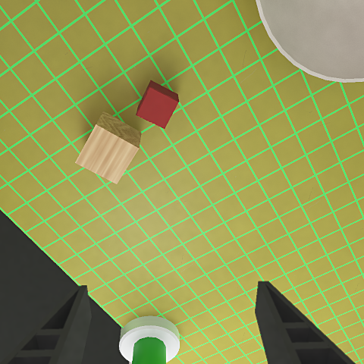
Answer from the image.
So how far away from us is the cube @ (157, 104) in this picture?
=> 13.1 inches
So how far away from us is the block @ (110, 148) in this picture?
=> 13.2 inches
So how far away from us is the spot at (4, 330) in this picture?
=> 26.2 inches
So how far away from us is the spot at (175, 129) in this picture?
=> 14.9 inches
